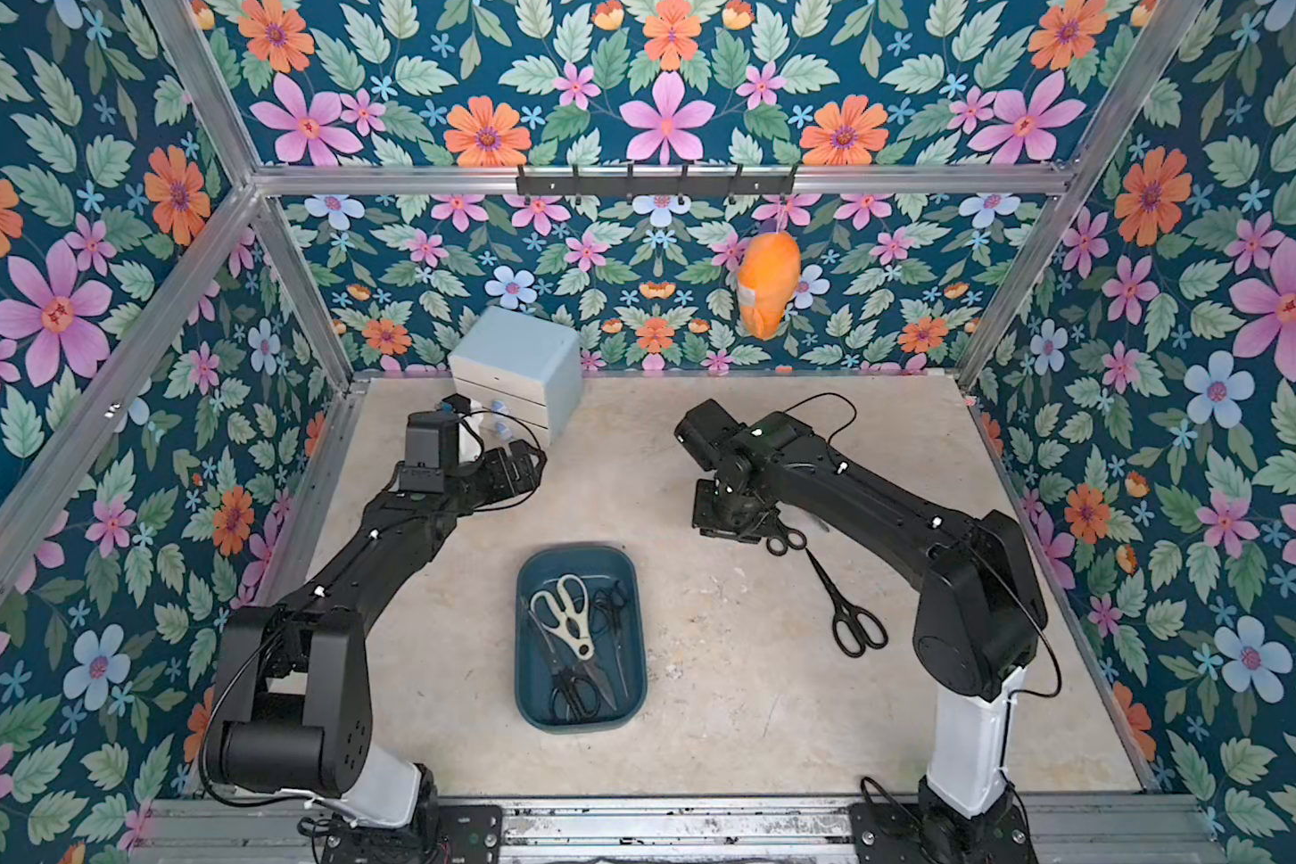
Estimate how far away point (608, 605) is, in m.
0.917
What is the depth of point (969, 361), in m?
1.215
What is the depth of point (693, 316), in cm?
117.3
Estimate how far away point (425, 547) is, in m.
0.638
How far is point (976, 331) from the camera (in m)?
1.187
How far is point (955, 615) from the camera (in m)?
0.493
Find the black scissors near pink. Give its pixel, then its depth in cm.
(614, 598), 93.4 cm
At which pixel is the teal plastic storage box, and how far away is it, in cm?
(534, 566), 91.0 cm
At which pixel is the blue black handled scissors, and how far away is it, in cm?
(565, 698), 84.6 cm
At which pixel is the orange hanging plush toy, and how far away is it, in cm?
(769, 284), 98.8 cm
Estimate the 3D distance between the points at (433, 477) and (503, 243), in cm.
49.8
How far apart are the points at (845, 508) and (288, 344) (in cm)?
95.6
